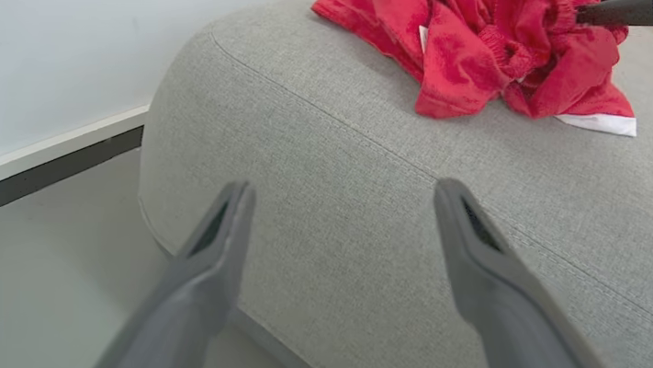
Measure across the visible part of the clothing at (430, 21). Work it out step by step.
Real size ≈ 25.5 cm
Edges: (315, 11), (623, 39)
Size in pixels = √((623 - 315)² + (39 - 11)²) = 309 px
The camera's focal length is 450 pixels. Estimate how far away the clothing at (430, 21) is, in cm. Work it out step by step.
Depth = focal length · real size / size in pixels = 450 · 25.5 / 309 = 37.1 cm
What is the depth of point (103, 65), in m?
0.587
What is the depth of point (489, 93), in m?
0.344
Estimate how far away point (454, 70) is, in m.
0.334
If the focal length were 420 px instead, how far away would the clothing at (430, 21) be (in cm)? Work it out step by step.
Depth = focal length · real size / size in pixels = 420 · 25.5 / 309 = 34.7 cm
